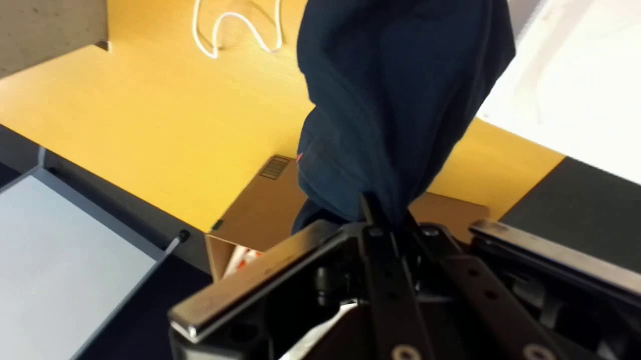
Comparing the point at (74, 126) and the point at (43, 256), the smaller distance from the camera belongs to the point at (74, 126).
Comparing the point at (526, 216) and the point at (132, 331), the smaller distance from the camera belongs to the point at (526, 216).
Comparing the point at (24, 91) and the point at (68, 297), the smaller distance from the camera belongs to the point at (24, 91).
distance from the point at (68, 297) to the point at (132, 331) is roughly 38.7 cm
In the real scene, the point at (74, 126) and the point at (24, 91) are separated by 16.5 cm, point to point.
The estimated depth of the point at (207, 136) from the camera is 87.2 cm.
